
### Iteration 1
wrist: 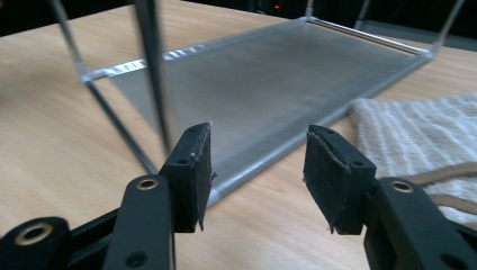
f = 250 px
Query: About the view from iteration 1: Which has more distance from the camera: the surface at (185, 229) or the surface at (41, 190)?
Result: The surface at (41, 190)

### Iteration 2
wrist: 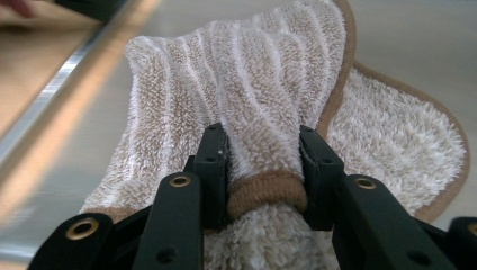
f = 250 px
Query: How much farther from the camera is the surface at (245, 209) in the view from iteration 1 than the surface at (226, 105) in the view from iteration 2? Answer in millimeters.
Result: 74 mm
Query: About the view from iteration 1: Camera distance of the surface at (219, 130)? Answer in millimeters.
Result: Around 254 mm
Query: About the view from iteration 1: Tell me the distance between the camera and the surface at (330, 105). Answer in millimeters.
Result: Around 294 mm
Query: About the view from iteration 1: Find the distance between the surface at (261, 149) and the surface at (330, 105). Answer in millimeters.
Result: Around 119 mm
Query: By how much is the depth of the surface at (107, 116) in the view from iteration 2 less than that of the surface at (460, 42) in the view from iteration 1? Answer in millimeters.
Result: 1165 mm
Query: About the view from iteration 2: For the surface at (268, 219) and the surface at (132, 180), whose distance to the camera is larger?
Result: The surface at (132, 180)
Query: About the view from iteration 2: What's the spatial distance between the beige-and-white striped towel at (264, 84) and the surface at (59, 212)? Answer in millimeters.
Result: Around 112 mm
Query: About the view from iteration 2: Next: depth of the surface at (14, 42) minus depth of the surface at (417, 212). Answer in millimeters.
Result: Around 84 mm
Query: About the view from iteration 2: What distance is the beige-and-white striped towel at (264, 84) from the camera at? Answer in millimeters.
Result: Around 118 mm
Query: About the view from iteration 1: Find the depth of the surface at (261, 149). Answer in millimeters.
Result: Around 233 mm
